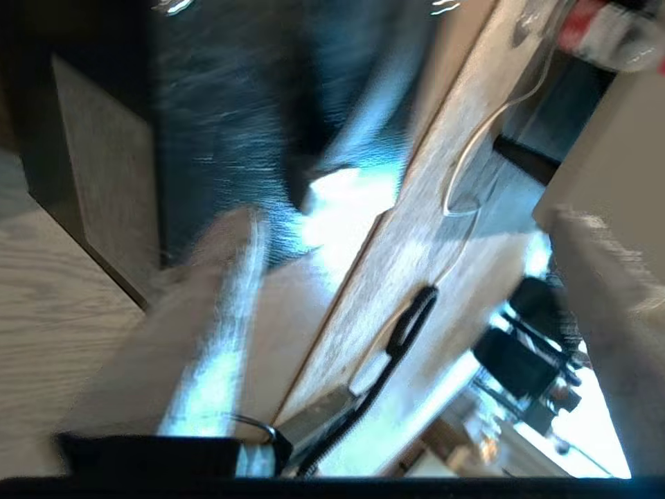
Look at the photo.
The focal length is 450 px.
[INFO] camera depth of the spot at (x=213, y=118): 6 in
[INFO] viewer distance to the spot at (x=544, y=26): 24 in
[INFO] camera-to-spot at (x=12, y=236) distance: 11 in
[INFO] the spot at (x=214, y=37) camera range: 6 in
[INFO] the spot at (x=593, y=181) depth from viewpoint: 26 in
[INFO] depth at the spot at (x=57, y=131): 8 in
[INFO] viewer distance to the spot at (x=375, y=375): 41 in
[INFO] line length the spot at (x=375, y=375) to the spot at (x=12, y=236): 34 in
